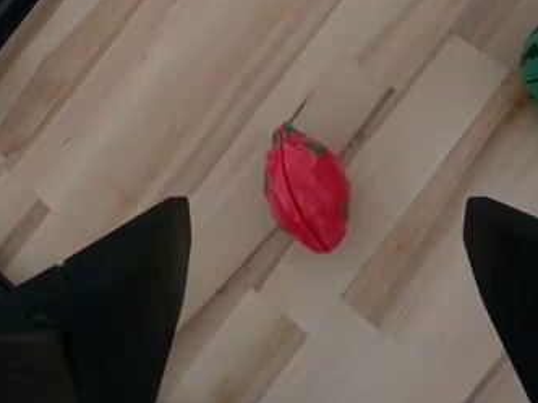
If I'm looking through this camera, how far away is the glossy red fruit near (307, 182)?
Its depth is about 29.1 centimeters.
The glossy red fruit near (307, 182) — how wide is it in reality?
Something like 4.8 centimeters.
